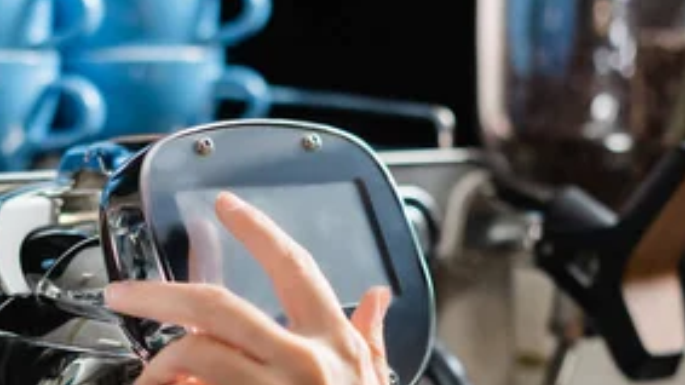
In this picture, how far from the camera is the spot at 68,199? Report lengths in inches. Roughly is fine.

45 in.

Measured from the camera, is the spot at 509,35 farther than the spot at 233,144?

Yep.

Range to the spot at 589,173? Report lengths in inches. Roughly is fine.

64 in.

